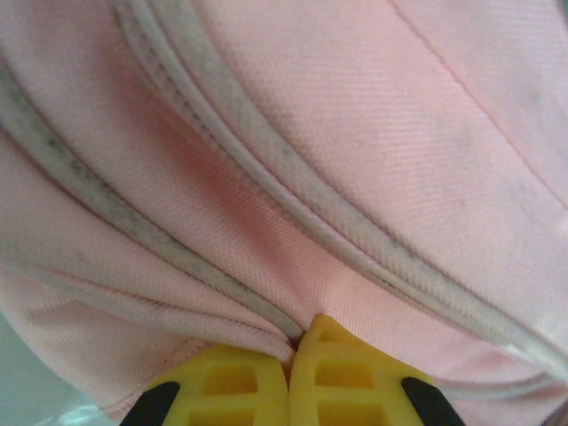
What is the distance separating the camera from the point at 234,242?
0.072 m

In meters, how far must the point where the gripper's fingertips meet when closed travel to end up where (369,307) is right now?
0.024

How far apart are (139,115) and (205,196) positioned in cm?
2.0

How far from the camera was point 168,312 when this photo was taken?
0.221 feet

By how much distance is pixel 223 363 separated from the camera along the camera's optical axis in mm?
71

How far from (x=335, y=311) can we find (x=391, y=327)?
2.3 centimetres

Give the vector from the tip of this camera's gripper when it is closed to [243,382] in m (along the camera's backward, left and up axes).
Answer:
(0.022, 0.010, 0.000)

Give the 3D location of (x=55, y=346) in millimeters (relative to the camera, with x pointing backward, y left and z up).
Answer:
(-72, 48, -28)

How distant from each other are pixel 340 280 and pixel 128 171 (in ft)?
0.180

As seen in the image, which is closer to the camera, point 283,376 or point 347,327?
point 283,376

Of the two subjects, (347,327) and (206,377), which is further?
(347,327)

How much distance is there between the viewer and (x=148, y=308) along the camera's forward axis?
0.067m

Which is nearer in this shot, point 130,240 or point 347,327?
point 130,240

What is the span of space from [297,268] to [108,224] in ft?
0.134

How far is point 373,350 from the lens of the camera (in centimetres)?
7.5

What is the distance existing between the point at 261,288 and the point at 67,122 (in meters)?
0.048

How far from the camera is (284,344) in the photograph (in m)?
0.076

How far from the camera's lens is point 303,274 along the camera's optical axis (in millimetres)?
82

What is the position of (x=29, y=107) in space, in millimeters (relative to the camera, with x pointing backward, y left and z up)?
(-58, 43, 18)

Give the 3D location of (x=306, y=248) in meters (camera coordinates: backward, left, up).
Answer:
(-0.082, -0.005, -0.008)

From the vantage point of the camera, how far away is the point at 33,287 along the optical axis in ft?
0.225

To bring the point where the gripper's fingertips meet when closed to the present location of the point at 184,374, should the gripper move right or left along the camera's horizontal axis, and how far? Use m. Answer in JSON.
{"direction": "left", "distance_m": 0.021}

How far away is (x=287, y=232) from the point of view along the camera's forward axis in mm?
80
